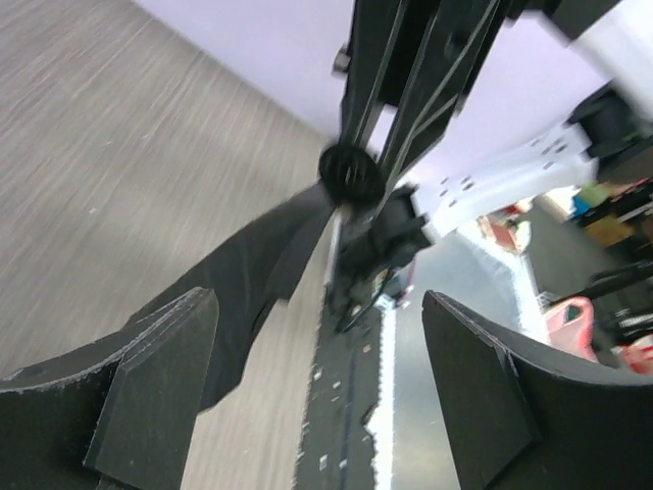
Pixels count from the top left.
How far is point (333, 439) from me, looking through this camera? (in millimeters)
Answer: Close to 448 mm.
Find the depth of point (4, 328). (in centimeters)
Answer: Depth: 31.9 cm.
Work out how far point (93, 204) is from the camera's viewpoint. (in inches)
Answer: The depth is 16.3 in.
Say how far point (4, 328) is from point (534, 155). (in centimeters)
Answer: Best guess: 53.7 cm.
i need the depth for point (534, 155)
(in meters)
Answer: Point (534, 155) sits about 0.449 m away.
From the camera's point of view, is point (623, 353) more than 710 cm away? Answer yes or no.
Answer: No.
